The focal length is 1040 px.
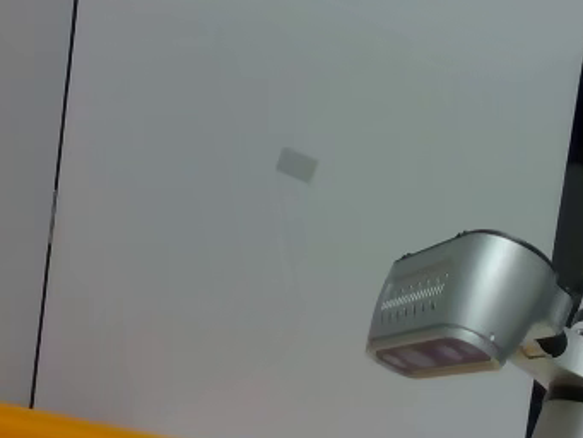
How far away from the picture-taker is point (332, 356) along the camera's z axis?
32.75 inches

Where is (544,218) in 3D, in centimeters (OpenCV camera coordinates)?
(19.0, -0.1, 78.4)

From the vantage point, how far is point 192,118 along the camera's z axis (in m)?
0.827

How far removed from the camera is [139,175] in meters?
0.842

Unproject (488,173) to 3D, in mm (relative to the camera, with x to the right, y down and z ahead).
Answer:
(149, -34, 789)

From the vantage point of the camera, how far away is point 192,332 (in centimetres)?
85.2

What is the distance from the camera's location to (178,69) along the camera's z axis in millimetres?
823

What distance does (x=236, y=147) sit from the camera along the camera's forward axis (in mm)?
824

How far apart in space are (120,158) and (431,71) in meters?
0.259

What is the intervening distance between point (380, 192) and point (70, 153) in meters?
0.254

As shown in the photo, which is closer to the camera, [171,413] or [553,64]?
[553,64]

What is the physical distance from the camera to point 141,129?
83.6 cm

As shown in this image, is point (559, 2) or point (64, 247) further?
point (64, 247)

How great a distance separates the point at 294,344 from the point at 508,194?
0.207 meters

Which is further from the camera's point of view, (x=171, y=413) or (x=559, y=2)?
(x=171, y=413)

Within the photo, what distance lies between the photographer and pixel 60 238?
0.861 m

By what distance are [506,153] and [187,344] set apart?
29.9cm

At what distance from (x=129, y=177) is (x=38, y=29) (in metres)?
0.137

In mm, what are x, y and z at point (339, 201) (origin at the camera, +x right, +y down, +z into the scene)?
(37, -14, 814)

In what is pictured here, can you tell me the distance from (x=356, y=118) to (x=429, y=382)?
0.213m

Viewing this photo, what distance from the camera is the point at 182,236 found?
33.17 inches
